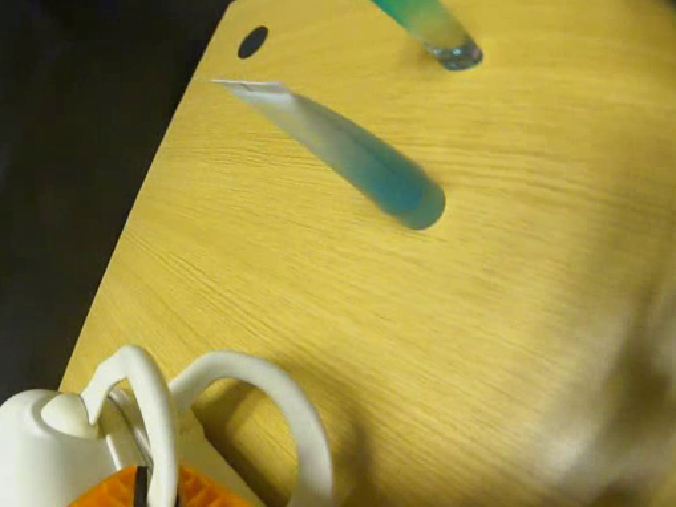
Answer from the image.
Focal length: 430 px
[request] Quick one: pixel [351, 33] nearer the lens than pixel [258, 41]? Answer yes or no.
[reply] Yes
[request] At what distance from the camera does pixel [294, 20] appear in cm? A rough figure will do.
[reply] Around 41 centimeters.
[request] From the camera, how far is pixel [36, 286] in cm? A rough figure will do.
[reply] Pixel [36, 286] sits about 41 centimeters away.
[request] which is nearer, pixel [429, 147] or pixel [121, 246]
[reply] That's pixel [429, 147].
[request] Give me the range from the camera to pixel [144, 155]. In cm, please. A rough figure will do.
[reply] Somewhere near 48 centimeters.
